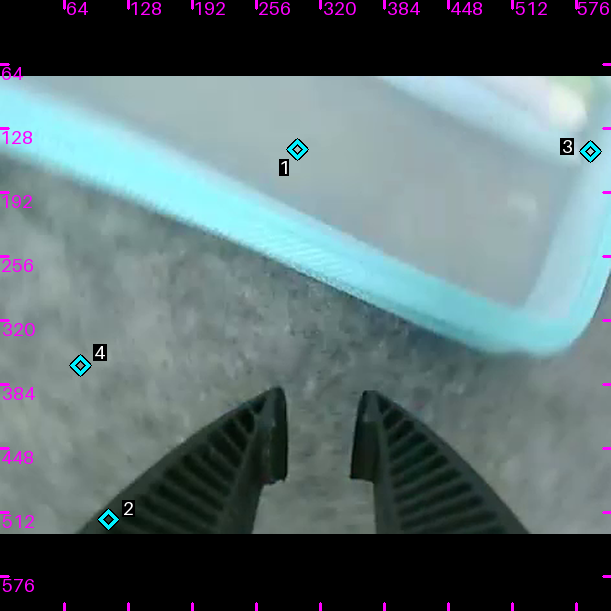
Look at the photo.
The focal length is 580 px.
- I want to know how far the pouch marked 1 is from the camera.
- 16.5cm
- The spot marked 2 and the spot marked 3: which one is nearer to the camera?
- the spot marked 2
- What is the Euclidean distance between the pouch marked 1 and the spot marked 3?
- 10.1cm
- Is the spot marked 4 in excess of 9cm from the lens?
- yep
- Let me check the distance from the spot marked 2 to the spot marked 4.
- 6.9cm
